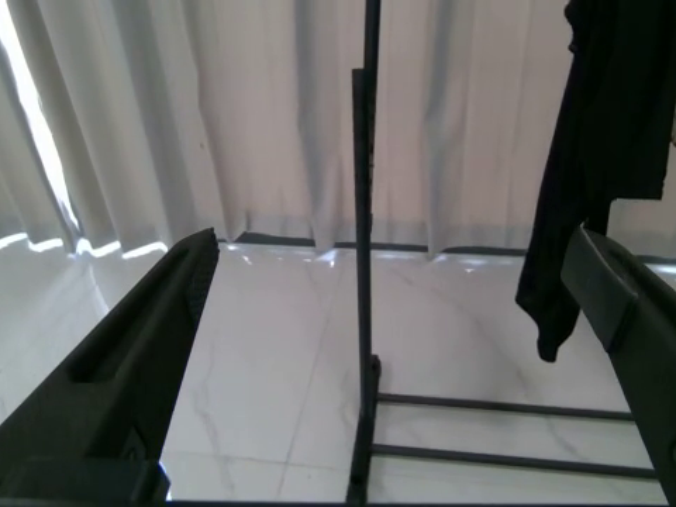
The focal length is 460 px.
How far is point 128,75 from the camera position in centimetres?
140.7

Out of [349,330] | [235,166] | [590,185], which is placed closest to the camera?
[590,185]

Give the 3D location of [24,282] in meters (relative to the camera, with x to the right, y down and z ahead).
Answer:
(-1.051, 0.098, 1.558)

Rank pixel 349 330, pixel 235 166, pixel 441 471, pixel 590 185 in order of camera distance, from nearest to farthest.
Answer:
pixel 590 185, pixel 441 471, pixel 349 330, pixel 235 166

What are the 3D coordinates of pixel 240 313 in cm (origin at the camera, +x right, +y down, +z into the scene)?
(-29.5, 18.2, 140.0)

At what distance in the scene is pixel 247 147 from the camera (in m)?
1.589

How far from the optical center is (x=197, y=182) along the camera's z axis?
5.440 feet

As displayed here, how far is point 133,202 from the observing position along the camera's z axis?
65.27 inches

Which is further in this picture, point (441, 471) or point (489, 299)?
point (489, 299)

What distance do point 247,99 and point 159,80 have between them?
0.912 ft

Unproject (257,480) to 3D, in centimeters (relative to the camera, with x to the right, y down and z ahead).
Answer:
(-16.4, 46.5, 93.2)

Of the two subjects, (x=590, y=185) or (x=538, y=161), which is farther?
(x=538, y=161)

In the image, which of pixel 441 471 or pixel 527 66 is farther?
pixel 527 66

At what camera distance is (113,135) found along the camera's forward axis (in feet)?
5.025

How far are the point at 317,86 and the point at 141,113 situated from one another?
56.7 cm

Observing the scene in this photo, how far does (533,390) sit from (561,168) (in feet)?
2.183

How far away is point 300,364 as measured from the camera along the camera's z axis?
3.987 ft

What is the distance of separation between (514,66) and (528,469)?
1102 mm

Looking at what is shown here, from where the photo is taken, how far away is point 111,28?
134.7 cm

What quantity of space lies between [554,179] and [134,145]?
1347 millimetres

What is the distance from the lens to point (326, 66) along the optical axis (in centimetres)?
139.7

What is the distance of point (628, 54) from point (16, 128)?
1724 millimetres

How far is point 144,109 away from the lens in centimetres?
147.2
